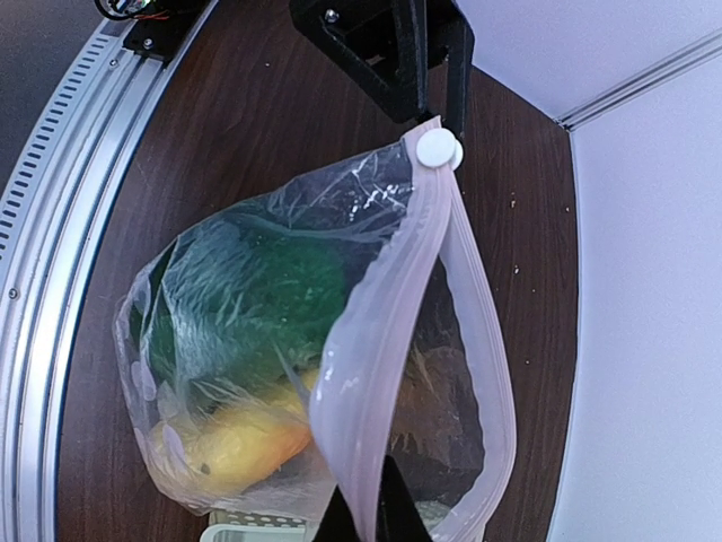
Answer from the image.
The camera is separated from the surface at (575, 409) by 57.1 cm.
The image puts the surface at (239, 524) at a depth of 24.5 cm.
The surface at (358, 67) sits 16.0 cm from the camera.
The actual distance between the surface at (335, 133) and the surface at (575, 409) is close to 58.9 cm.
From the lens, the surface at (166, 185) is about 34.7 cm away.
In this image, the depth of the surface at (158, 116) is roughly 35.2 cm.
